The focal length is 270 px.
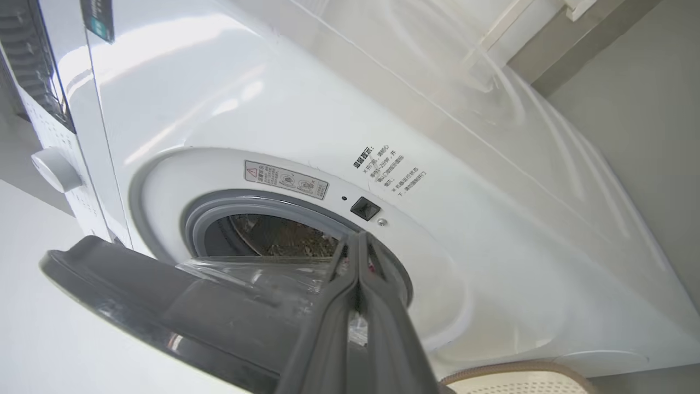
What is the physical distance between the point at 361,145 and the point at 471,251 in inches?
5.24

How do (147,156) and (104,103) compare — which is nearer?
(104,103)

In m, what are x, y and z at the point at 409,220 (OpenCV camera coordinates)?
(0.056, 0.002, 0.244)

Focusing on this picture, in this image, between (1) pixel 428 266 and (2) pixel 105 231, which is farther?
(2) pixel 105 231

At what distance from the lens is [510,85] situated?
40.5 centimetres

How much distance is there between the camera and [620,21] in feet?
2.13

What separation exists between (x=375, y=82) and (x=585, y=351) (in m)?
0.39

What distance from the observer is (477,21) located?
2.931 ft

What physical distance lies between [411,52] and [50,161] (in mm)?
396

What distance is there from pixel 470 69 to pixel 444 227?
0.731 feet

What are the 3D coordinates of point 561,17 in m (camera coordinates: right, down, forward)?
(0.685, -0.643, 0.813)

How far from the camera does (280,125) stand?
0.18m

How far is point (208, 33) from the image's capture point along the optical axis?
0.15 metres

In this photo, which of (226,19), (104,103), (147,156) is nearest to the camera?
(226,19)

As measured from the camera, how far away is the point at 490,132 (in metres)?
0.23

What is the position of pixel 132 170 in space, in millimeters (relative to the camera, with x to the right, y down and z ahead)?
(-218, -48, 266)

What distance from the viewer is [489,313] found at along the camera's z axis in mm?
293

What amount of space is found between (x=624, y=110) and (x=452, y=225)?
686mm

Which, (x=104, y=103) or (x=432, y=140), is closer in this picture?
(x=432, y=140)

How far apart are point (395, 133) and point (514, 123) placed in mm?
195

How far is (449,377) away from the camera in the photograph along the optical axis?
0.46 meters

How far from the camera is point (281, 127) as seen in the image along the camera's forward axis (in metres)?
0.19

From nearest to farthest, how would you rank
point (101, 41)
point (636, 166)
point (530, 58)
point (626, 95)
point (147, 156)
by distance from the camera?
1. point (101, 41)
2. point (147, 156)
3. point (636, 166)
4. point (626, 95)
5. point (530, 58)
